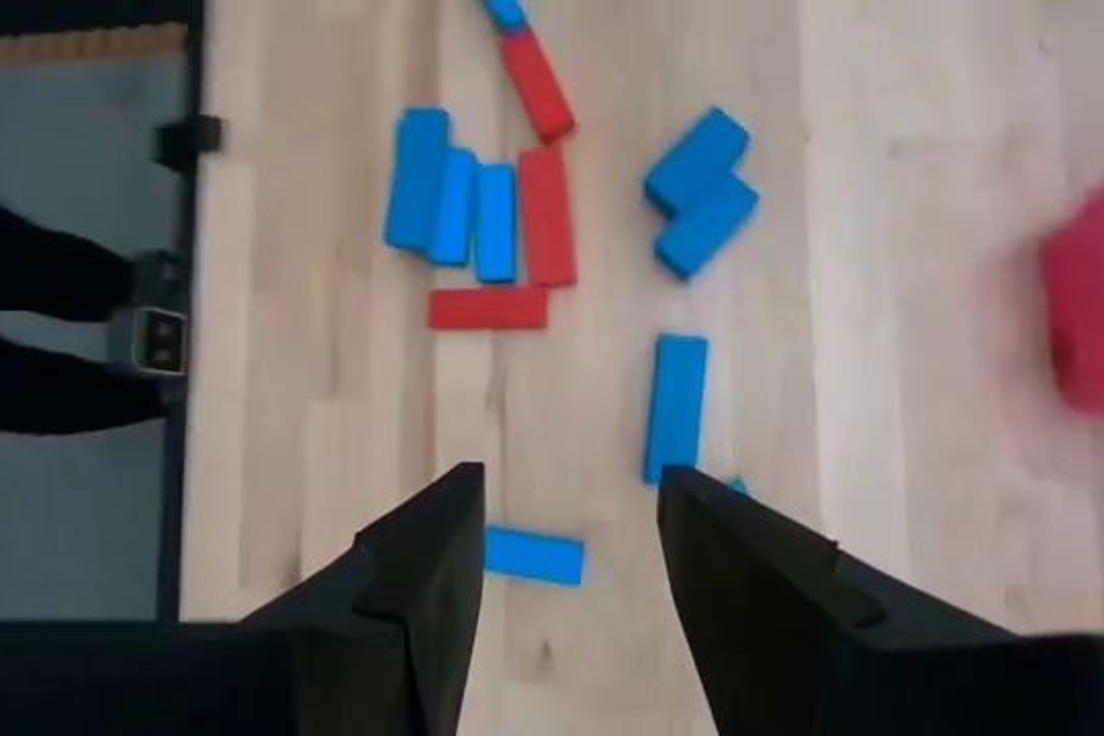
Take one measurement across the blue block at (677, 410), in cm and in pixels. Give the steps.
True size ≈ 3.0 cm
Endpoints: (650, 407), (701, 413)
Apparent size = √((701 - 650)² + (413 - 407)²) = 51 px
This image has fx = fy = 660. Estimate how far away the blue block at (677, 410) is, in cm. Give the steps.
Distance = focal length × true size / apparent size = 660 × 3.0 / 51 = 38.8 cm
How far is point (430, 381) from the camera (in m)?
0.437
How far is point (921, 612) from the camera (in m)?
0.061
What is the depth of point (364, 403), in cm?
44.5
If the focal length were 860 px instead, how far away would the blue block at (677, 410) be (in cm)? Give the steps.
Distance = focal length × true size / apparent size = 860 × 3.0 / 51 = 50.6 cm
